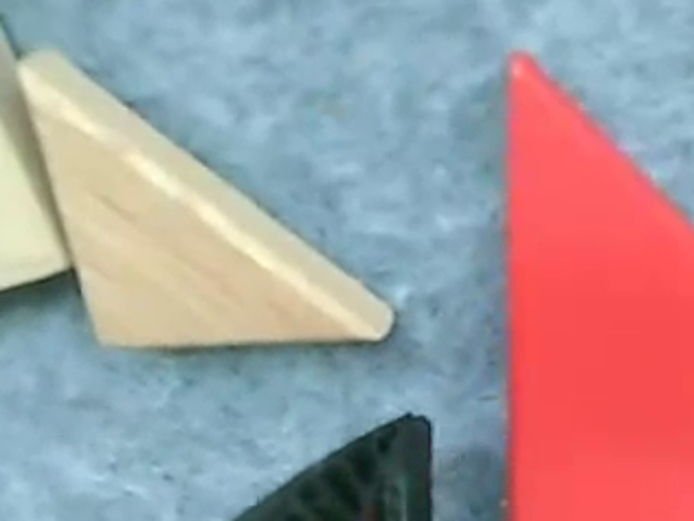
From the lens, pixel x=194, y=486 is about 14 cm away.
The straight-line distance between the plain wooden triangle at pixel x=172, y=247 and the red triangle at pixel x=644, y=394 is 6 cm.
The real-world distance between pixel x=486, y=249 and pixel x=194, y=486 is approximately 5 cm.
